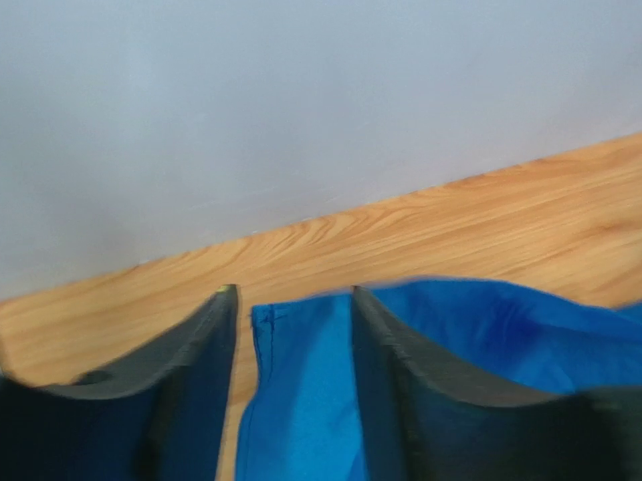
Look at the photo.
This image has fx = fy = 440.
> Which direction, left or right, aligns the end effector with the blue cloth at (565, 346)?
right
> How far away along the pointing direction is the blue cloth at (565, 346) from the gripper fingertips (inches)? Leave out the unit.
2.3
